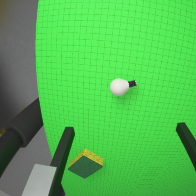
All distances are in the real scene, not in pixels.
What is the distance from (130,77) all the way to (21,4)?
110.9cm

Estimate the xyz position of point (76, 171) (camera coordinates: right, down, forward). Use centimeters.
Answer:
(-6.6, 20.5, 33.8)

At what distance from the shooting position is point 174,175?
0.34 m

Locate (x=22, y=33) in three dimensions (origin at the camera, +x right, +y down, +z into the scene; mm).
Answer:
(-611, -490, 873)

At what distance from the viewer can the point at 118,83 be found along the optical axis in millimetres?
218

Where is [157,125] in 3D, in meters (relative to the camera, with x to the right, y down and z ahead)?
(0.127, 0.060, 0.269)

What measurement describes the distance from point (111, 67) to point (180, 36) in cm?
14.1

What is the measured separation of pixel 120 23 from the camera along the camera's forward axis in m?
0.20

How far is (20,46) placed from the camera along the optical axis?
3.018 feet

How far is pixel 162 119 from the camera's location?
0.26m

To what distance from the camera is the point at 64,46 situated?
0.768ft

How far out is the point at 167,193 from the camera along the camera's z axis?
39.5cm

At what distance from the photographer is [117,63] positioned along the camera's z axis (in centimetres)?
23.0

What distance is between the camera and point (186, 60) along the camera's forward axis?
0.664 ft
